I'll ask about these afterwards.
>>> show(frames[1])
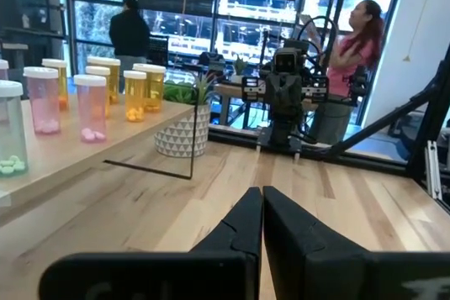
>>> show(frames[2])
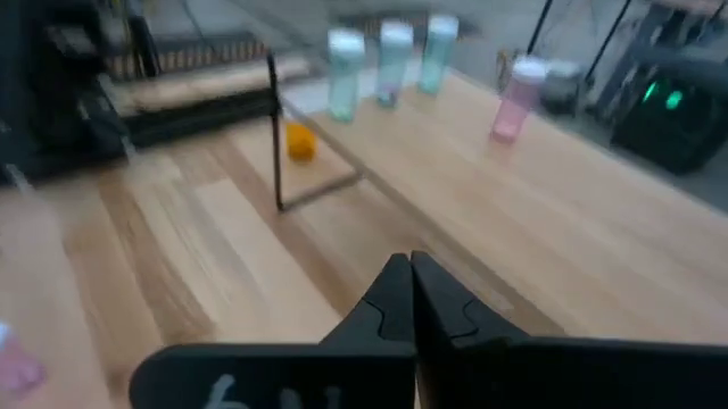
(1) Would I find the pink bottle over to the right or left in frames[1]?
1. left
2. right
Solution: 1
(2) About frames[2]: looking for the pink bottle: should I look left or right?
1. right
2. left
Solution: 1
